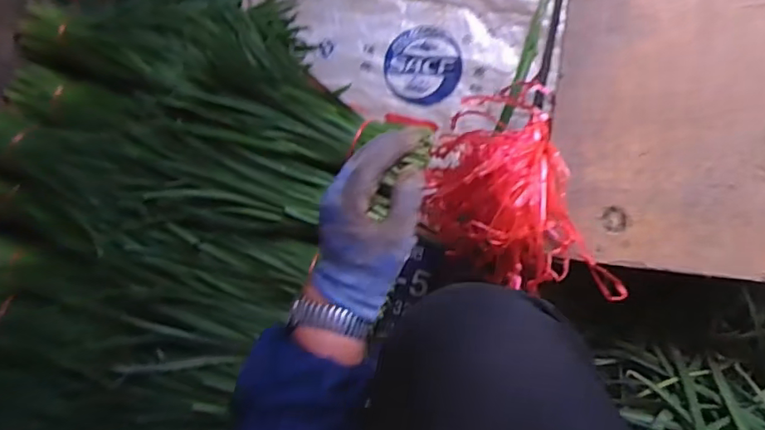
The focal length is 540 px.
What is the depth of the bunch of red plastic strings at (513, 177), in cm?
55.4
